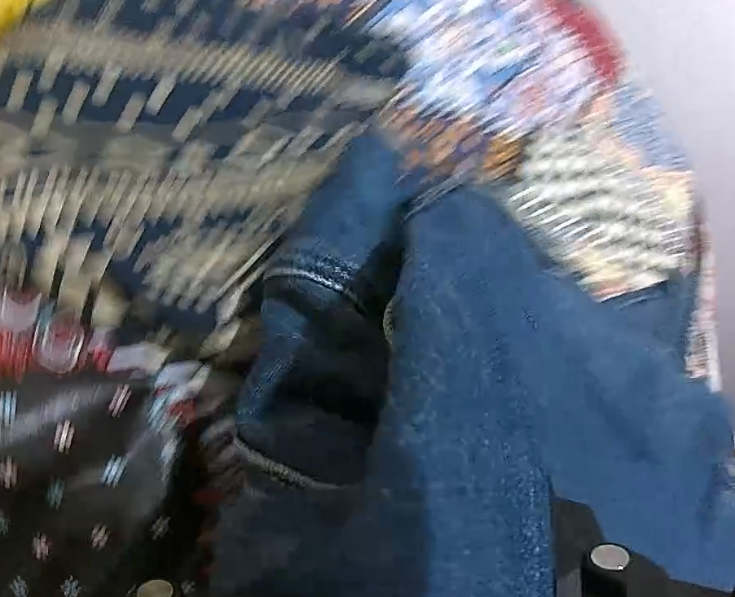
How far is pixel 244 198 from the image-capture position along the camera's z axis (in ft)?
0.655

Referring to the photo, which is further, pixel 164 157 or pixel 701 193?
pixel 701 193

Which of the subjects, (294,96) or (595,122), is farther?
(595,122)

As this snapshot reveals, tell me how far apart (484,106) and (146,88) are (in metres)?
0.280

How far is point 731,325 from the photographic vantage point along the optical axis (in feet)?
4.806

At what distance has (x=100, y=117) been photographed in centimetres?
17.0

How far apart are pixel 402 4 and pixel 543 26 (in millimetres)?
161

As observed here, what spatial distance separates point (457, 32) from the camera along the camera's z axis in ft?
1.216

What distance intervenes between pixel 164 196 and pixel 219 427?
0.281ft

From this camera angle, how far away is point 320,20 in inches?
11.99

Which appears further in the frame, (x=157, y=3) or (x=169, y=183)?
(x=157, y=3)

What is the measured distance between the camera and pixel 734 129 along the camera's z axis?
103.3 centimetres

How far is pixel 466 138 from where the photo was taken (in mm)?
348

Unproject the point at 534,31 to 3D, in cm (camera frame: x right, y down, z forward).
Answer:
(14.6, -25.8, 40.7)

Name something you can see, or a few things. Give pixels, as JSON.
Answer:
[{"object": "denim garment", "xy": [458, 463]}]

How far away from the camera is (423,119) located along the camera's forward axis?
355mm

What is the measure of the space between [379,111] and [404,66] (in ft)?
0.162

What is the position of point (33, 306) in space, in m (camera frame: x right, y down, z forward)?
(-0.107, 0.000, 0.133)
